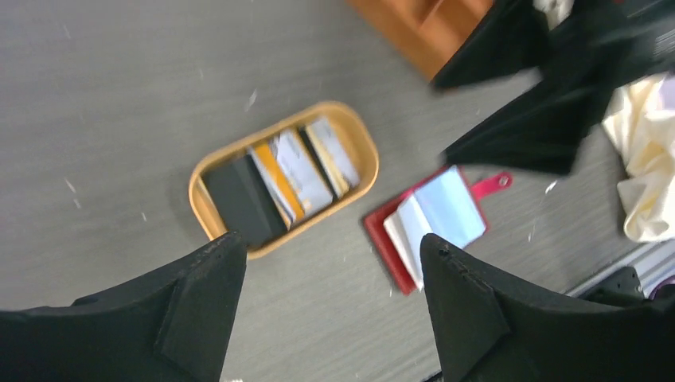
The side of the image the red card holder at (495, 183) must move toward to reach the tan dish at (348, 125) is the left.
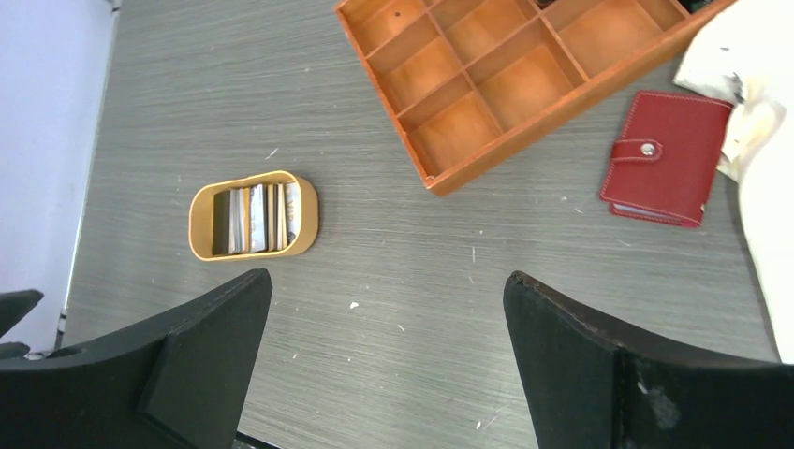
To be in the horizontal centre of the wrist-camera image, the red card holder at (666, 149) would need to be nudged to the left.
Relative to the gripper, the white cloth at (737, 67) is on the right.
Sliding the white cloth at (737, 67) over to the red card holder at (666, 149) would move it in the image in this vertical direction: down.
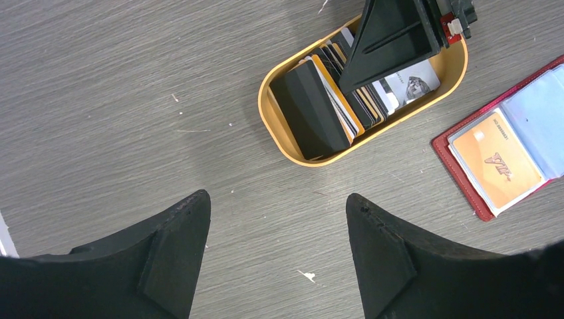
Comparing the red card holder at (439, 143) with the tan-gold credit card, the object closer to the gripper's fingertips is the red card holder.
